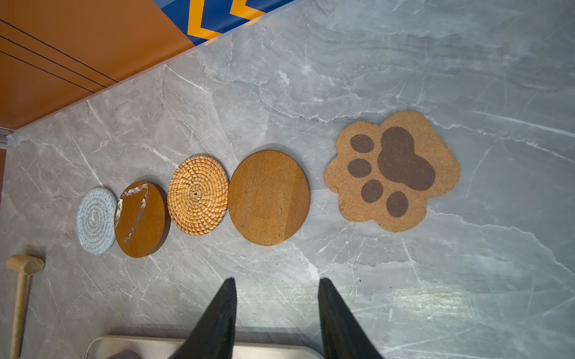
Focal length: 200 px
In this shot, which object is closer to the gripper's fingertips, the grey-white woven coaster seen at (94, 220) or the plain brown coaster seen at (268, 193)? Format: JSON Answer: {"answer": "plain brown coaster"}
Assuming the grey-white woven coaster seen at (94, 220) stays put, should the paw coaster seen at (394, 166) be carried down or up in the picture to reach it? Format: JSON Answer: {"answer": "down"}
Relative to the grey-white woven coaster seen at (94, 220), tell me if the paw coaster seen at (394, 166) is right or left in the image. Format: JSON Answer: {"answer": "right"}
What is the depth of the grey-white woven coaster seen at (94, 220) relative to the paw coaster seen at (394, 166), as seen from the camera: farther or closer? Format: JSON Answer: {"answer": "farther"}
